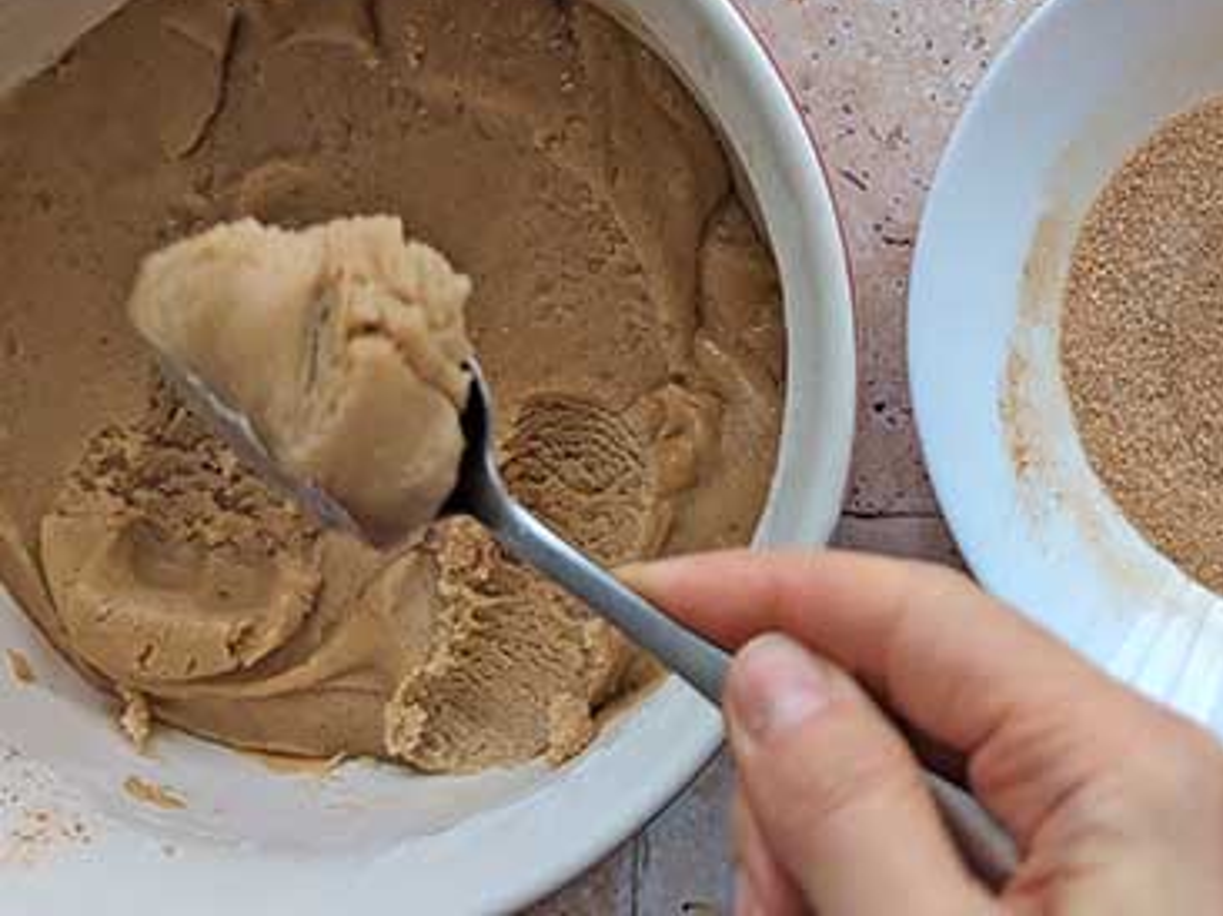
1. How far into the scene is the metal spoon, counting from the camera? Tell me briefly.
It's roughly 43.3 cm from the lens.
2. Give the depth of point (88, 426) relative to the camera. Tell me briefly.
Roughly 50.1 cm.
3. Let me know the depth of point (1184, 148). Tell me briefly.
52.4 cm from the camera.
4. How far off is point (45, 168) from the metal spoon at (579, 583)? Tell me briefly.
Best guess: 12.5 cm.
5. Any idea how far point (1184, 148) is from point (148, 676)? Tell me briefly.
Estimated: 17.8 cm.
